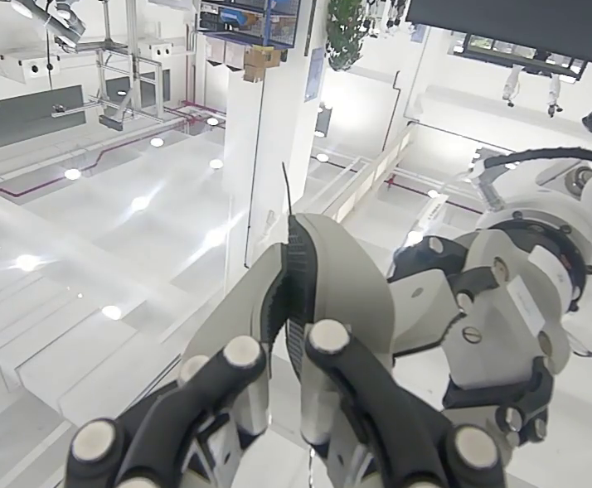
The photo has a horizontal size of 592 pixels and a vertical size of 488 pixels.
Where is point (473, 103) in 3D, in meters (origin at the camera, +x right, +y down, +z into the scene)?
(2.537, -1.967, 5.520)

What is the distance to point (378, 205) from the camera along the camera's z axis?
620.0 centimetres

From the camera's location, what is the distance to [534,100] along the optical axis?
16.926 feet

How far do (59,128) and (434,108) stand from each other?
542.5 cm

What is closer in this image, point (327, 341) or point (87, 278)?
point (327, 341)

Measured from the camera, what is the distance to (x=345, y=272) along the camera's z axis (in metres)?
0.112

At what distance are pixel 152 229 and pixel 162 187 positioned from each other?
2.662 feet

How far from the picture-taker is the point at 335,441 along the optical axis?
0.282ft

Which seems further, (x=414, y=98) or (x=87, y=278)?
(x=414, y=98)

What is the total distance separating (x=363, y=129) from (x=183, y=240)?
11.516 feet

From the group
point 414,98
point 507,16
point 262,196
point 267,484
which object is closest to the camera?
point 507,16

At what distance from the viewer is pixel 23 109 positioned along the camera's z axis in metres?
4.819

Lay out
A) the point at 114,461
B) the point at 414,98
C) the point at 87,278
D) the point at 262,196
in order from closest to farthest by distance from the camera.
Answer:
the point at 114,461 < the point at 87,278 < the point at 262,196 < the point at 414,98

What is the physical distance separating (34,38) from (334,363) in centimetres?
562.5

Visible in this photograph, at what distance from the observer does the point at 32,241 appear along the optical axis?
4.097 m

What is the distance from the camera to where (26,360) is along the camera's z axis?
306.6cm

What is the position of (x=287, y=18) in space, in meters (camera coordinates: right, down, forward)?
(-0.030, -2.382, 4.096)

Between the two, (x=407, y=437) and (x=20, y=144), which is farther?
(x=20, y=144)

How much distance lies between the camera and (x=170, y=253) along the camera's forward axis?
4490 millimetres

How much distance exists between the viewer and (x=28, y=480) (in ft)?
8.867

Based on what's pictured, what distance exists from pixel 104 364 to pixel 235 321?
3586 mm

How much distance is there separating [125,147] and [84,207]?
4.676 ft

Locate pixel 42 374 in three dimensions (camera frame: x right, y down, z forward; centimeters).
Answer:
(-199.0, 104.7, 303.7)
